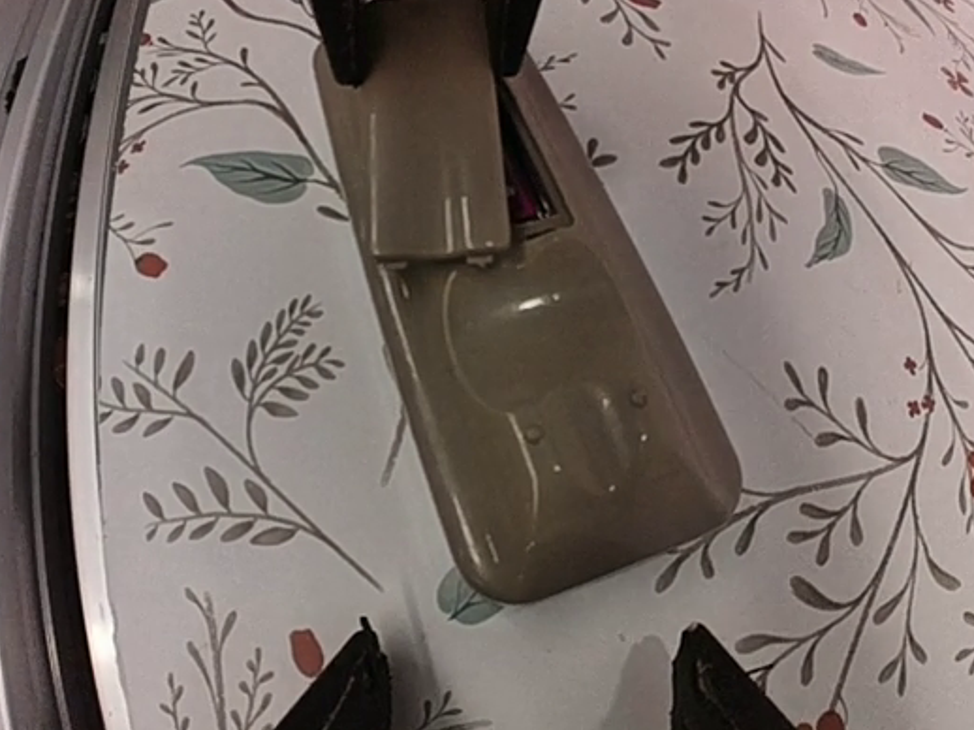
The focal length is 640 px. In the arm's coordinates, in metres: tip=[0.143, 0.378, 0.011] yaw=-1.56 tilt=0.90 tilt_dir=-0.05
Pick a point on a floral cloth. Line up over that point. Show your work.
Floral cloth: pixel (837, 91)
Going straight down, the gripper lands at: (526, 656)
Offset right in the image ≈ 0.097 m
Offset up in the image ≈ 0.142 m
Image right, in the arm's axes = (cos(yaw), sin(yaw)) = (cos(-1.56), sin(-1.56)) = (0.011, -1.000)
Image up, in the arm's axes = (-sin(yaw), cos(yaw)) = (1.000, 0.011)
Move = offset right * image right + offset up * image up = 0.097 * (0.011, -1.000) + 0.142 * (1.000, 0.011) = (0.143, -0.095) m
New position = tip + move = (0.143, 0.378) + (0.143, -0.095) = (0.286, 0.283) m
Length of the move = sqrt(0.143^2 + (-0.095)^2) = 0.172 m
Lined up before moving (within 0.02 m)? 0.172 >= 0.02, so no
